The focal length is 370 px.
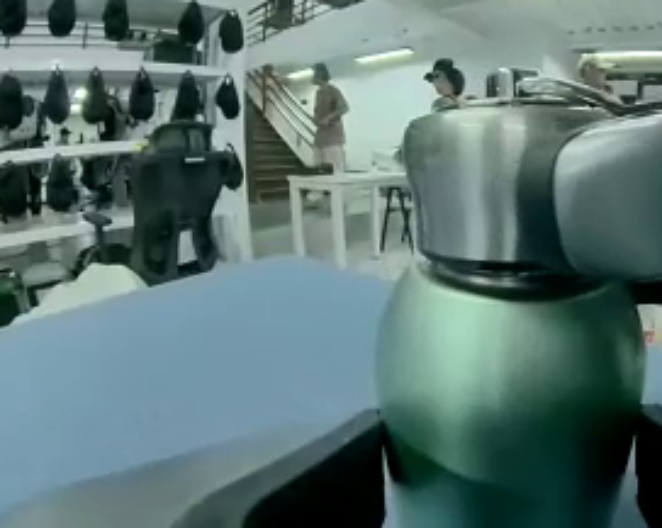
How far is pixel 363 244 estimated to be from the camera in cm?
374.4

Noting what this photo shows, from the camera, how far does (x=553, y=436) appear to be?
67 millimetres

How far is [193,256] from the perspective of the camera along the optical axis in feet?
6.498

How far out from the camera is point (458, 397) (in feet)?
0.251

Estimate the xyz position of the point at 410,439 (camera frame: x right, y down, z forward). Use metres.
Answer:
(0.017, 0.045, 0.090)

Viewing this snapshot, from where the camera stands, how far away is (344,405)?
0.209m

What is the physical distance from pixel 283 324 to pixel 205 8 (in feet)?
8.323

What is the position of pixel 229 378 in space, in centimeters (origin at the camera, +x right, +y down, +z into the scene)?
(-6.7, 7.2, 25.1)

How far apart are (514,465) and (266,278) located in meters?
0.372

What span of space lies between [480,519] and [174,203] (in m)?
1.886

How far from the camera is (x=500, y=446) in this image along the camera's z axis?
0.072 m

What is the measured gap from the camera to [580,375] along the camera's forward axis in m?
0.064

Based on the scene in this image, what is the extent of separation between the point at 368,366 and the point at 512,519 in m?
0.170

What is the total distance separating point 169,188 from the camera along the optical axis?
5.661 ft

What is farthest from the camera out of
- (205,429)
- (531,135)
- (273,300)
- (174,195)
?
(174,195)

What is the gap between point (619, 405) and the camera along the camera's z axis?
0.065 metres

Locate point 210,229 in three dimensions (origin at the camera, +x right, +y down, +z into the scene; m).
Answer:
(-0.621, -0.166, 2.027)

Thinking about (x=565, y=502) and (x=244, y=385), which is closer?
(x=565, y=502)

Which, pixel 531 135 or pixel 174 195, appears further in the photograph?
pixel 174 195

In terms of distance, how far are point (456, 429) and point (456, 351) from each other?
0.061 feet

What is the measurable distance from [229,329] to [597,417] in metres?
0.290

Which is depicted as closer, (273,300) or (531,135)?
(531,135)

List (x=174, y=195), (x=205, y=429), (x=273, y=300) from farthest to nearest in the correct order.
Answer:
(x=174, y=195) > (x=273, y=300) > (x=205, y=429)
